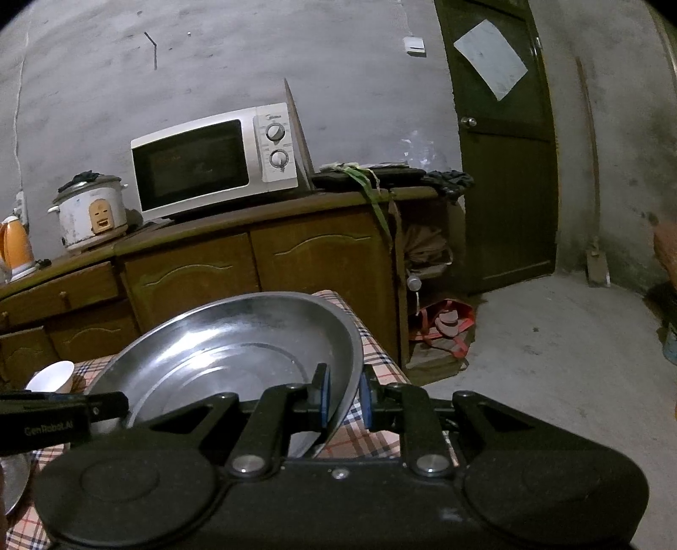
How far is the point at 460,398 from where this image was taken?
0.279 feet

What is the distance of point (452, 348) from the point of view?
1.129 m

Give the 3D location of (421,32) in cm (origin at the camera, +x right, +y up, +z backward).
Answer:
(39.2, 127.3, -107.9)

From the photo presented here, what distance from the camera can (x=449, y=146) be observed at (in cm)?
131.6

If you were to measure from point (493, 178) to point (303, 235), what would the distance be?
1.245 m

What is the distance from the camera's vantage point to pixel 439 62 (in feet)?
3.788

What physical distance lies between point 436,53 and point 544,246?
1383 mm

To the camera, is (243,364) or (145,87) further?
(145,87)

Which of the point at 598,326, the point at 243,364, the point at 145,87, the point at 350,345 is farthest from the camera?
the point at 598,326

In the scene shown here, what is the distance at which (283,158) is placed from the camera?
795 millimetres

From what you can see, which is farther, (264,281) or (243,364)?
(264,281)

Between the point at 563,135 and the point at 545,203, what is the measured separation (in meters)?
0.531

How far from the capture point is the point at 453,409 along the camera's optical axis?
3.36 inches

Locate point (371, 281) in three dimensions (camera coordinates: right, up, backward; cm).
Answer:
(9.0, 4.5, -90.3)

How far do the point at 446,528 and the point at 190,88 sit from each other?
143.3cm

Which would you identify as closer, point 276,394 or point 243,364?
point 276,394

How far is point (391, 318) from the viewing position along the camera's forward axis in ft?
3.181

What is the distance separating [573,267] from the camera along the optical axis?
6.023ft

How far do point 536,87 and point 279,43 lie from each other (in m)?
1.593

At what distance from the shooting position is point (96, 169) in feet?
3.198

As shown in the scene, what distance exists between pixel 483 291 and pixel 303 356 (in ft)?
5.734

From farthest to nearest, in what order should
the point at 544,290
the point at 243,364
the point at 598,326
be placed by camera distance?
the point at 544,290 → the point at 598,326 → the point at 243,364

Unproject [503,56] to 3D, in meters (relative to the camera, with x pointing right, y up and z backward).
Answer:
(0.975, 1.433, -1.273)
